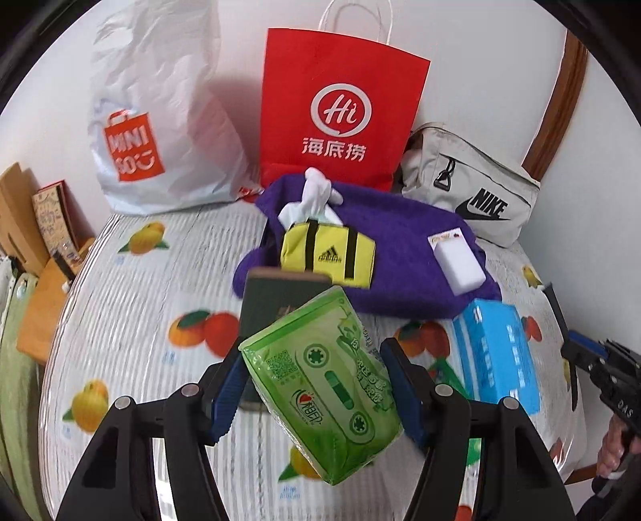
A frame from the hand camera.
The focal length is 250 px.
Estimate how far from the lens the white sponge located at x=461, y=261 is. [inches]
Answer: 12.2
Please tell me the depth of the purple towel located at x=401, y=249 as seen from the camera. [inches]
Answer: 13.9
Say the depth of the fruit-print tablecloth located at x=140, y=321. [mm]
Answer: 224
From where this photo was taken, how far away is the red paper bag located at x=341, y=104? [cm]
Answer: 27.8
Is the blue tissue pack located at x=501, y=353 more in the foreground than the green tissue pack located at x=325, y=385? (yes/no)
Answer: no
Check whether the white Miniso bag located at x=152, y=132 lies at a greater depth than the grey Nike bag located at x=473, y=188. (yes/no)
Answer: no
